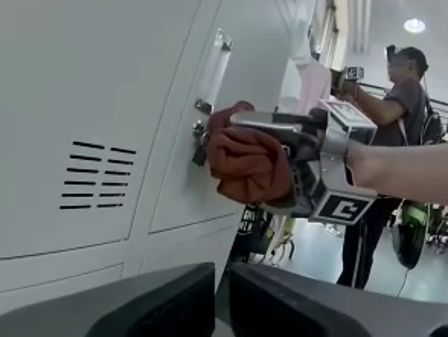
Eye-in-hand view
required jaw opening for the rust-red cloth located at <247, 160> ... 89 mm
the rust-red cloth located at <247, 160> camera range ... 250 mm
